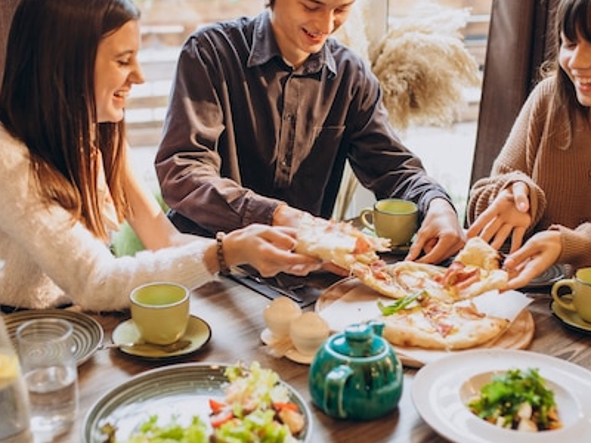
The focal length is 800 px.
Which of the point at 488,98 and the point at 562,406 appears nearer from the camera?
the point at 562,406

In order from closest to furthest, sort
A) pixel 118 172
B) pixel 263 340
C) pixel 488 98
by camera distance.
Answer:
pixel 263 340
pixel 118 172
pixel 488 98

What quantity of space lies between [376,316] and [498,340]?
224 mm

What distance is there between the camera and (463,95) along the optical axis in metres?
2.91

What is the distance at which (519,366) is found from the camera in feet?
4.38

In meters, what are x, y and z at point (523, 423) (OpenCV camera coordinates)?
(0.33, 0.29, 1.18)

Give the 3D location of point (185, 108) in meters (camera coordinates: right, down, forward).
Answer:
(-0.29, -0.29, 2.05)

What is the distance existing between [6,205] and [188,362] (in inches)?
17.7

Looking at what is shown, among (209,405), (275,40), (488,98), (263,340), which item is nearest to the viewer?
(209,405)

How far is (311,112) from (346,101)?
4.4 inches

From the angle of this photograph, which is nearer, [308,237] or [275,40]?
[308,237]

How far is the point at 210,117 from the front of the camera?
2089 mm

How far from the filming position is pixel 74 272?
146cm

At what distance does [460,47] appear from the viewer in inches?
110

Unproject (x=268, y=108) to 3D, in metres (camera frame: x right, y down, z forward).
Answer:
(-0.08, -0.31, 2.21)

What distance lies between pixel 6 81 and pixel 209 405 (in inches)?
31.4

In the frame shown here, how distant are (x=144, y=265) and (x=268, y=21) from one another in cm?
95

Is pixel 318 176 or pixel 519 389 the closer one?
pixel 519 389

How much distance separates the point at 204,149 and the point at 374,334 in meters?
0.95

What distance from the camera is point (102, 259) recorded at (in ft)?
4.89

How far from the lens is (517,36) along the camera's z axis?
110 inches

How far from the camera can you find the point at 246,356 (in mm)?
1377

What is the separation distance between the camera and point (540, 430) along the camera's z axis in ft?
3.87
